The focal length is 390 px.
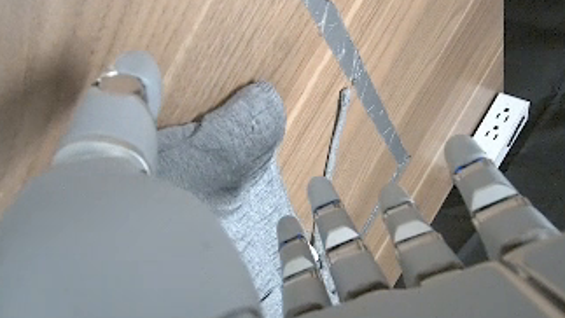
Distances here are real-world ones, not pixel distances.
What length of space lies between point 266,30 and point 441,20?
0.798 ft

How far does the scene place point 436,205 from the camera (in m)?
0.677

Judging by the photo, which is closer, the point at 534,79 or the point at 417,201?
the point at 417,201

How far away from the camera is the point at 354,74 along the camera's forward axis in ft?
1.070

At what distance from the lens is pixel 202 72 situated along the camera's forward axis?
213 mm

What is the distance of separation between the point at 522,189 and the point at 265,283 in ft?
1.729

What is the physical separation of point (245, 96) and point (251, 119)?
0.041ft

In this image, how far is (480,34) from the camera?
505 mm

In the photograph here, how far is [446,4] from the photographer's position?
1.328 feet

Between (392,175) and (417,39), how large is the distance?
0.154m

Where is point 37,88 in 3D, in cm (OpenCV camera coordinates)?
(-10.0, -2.6, 15.4)

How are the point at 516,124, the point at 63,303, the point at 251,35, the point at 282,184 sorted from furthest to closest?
1. the point at 516,124
2. the point at 282,184
3. the point at 251,35
4. the point at 63,303

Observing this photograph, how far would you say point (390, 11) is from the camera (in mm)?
333

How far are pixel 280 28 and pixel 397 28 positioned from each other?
14.8 cm

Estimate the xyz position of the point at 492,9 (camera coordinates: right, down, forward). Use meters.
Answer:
(0.248, -0.160, 0.501)

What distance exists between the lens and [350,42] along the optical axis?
0.307 meters

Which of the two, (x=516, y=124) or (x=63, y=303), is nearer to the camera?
(x=63, y=303)

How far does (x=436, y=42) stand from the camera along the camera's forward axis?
42.1 cm

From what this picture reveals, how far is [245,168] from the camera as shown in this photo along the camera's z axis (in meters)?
0.236

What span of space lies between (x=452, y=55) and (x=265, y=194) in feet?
0.996

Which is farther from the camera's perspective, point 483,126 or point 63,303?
point 483,126

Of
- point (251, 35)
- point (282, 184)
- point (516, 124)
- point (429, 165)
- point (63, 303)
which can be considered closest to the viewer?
point (63, 303)

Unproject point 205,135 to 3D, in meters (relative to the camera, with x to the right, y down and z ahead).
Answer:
(-0.043, -0.011, 0.210)
